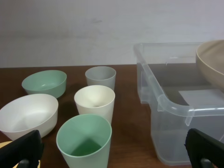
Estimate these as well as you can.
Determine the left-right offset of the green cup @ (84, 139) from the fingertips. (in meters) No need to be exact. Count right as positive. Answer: -0.05
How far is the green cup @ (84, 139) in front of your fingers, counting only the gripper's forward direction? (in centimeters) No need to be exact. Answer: 12
